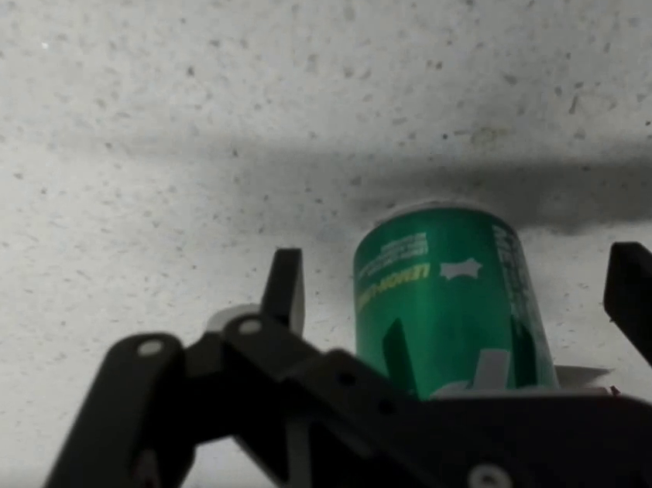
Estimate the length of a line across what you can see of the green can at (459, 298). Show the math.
Actual size ≈ 5.4 cm
Endpoints: (353, 307), (534, 293)
Apparent size = sqrt((534 - 353)^2 + (307 - 293)^2) = 182 px
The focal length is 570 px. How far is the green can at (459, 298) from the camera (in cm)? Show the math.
Depth = focal length * actual size / apparent size = 570 * 5.4 / 182 = 16.9 cm
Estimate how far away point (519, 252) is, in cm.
18.0
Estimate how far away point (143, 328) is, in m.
0.239
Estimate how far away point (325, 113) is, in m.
0.151
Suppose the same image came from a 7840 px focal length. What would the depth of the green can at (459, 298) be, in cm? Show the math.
Depth = focal length * actual size / apparent size = 7840 * 5.4 / 182 = 232.6 cm
